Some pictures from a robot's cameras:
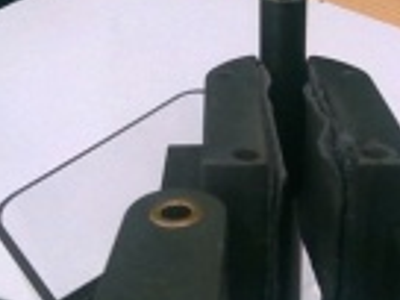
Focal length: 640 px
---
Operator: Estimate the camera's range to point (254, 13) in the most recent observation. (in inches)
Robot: 15.9 in
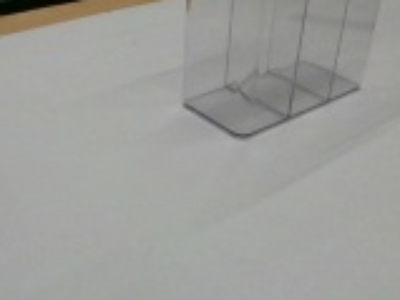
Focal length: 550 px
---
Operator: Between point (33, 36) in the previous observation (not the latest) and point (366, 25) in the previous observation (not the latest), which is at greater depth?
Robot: point (33, 36) in the previous observation (not the latest)
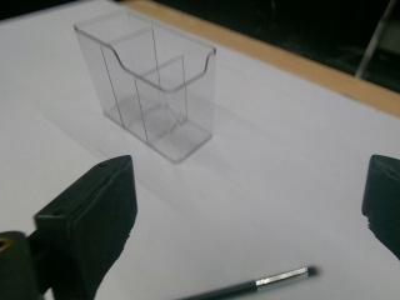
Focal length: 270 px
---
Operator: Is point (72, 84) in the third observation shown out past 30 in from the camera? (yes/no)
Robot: no
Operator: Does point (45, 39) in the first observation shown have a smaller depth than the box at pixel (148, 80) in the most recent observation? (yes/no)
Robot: no
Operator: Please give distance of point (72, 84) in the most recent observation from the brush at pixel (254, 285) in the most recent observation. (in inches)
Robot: 13.4 in
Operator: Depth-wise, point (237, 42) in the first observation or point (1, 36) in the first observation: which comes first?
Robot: point (237, 42) in the first observation
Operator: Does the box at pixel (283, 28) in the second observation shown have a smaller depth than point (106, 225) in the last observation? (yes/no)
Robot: no
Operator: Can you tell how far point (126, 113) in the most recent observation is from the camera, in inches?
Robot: 11.3 in
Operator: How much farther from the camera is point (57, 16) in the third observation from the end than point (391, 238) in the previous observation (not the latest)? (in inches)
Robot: 7.6 in
